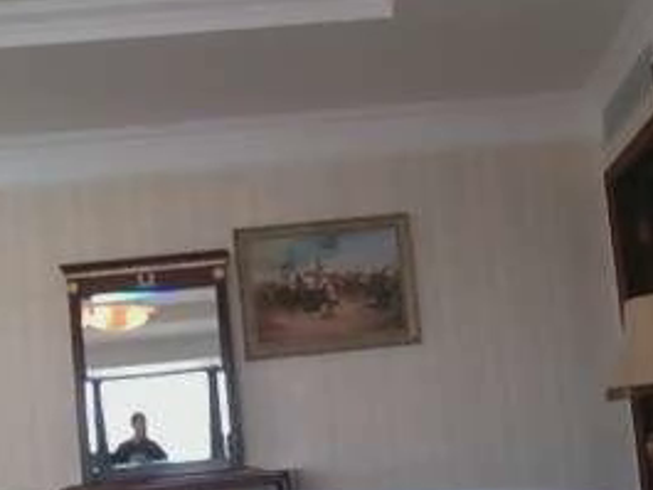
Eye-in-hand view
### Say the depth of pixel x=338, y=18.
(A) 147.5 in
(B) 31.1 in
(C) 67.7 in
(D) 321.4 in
A

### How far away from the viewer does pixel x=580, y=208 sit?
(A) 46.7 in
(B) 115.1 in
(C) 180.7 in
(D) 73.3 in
C

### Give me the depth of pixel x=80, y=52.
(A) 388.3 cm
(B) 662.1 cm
A

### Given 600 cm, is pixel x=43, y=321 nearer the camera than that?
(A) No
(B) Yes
B

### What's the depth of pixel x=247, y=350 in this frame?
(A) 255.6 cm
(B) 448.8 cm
B

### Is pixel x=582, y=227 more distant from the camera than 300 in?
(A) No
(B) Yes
A

